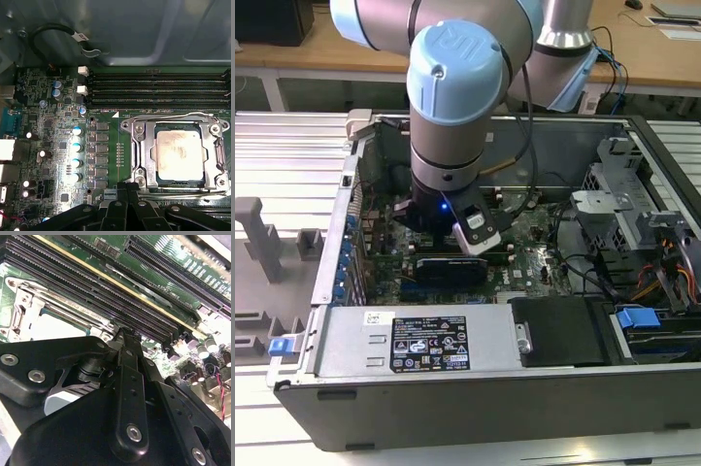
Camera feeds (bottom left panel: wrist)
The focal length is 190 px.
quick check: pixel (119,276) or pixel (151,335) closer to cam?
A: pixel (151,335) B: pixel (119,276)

B

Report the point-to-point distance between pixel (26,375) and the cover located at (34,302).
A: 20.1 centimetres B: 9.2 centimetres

B

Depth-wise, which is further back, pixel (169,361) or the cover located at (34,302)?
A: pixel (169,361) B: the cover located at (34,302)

A

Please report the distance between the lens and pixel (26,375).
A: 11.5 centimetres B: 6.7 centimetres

B

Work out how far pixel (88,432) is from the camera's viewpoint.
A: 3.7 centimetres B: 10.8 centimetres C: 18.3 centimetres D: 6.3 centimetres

D

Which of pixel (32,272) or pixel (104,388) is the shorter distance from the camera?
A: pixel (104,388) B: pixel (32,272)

A

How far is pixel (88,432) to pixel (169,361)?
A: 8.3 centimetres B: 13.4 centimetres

B

